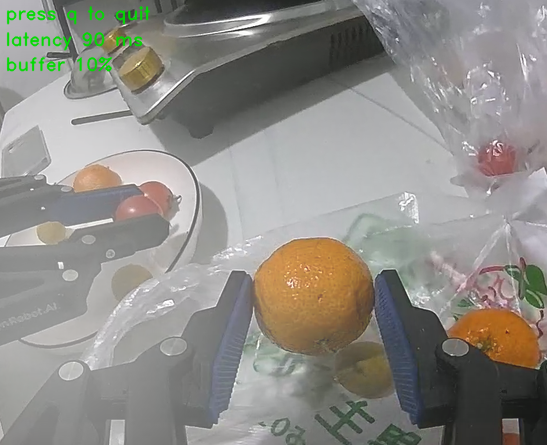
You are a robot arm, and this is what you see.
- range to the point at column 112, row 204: 19.8 centimeters
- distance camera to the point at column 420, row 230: 16.6 centimeters
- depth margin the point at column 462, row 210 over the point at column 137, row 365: 8.2 centimeters
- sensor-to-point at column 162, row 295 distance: 14.9 centimeters
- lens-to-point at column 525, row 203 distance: 13.7 centimeters
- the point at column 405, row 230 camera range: 16.9 centimeters
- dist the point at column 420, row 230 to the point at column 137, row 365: 14.1 centimeters
